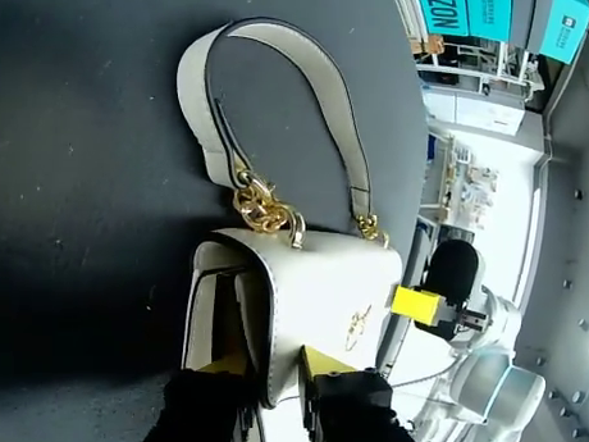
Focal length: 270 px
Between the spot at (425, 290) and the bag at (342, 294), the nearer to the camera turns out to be the bag at (342, 294).
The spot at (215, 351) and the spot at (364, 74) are 24 cm apart.
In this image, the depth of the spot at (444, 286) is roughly 28 cm.
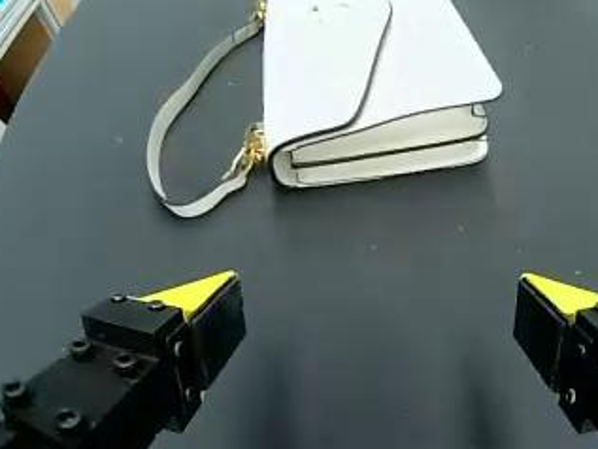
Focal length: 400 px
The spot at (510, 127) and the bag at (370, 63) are 11 cm apart.
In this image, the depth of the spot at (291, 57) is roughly 24 cm.
